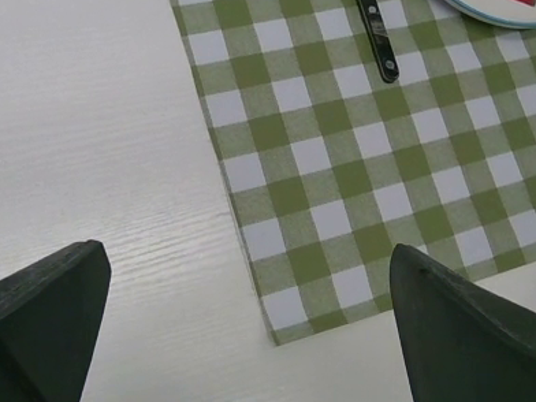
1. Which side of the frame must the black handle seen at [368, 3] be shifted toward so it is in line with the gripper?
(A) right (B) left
B
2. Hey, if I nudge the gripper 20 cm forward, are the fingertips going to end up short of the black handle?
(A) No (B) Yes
B
